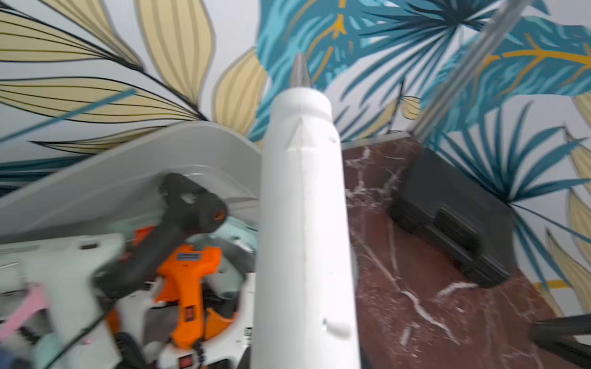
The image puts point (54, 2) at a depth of 0.29 m.
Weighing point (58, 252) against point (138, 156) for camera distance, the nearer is point (58, 252).
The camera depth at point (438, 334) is 0.50 m.
